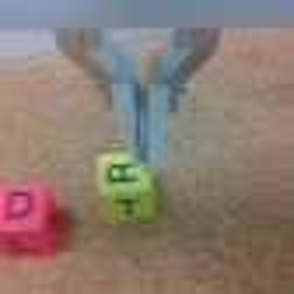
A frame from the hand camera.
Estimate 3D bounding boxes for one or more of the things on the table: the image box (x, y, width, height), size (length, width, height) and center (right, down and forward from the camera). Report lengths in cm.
- yellow-green letter block: [98, 154, 56, 70]; [3.6, 3.3, 3.6]; [-1.4, 2.9, 25.5] cm

